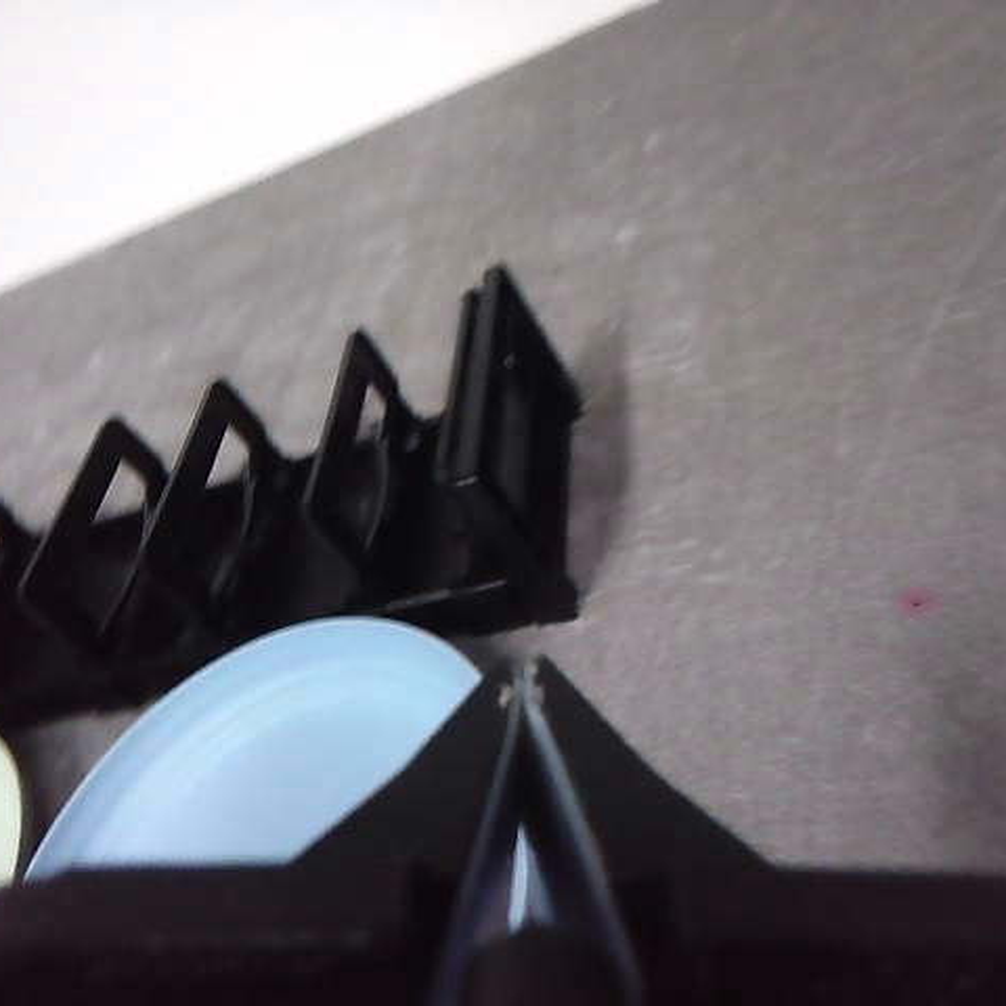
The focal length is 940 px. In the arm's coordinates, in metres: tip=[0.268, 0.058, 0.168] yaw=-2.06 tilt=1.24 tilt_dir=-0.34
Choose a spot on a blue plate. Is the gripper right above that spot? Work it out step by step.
Blue plate: at (256, 753)
Going straight down, the gripper lands: below the picture
Offset right in the picture ≈ -0.173 m
Offset up in the picture ≈ 0.129 m
Picture right, in the arm's axes = (cos(yaw), sin(yaw)) = (cos(-2.06), sin(-2.06)) = (-0.470, -0.883)
Picture up, in the arm's axes = (-sin(yaw), cos(yaw)) = (0.883, -0.470)
Move = offset right × picture right + offset up × picture up = -0.173 × (-0.470, -0.883) + 0.129 × (0.883, -0.470) = (0.195, 0.092) m
Goal = tip + move = (0.268, 0.058) + (0.195, 0.092) = (0.463, 0.150) m
Distance to move = √(0.195² + 0.092²) = 0.216 m
Lined up (within 0.02 m)? 0.216 ≥ 0.02, so no
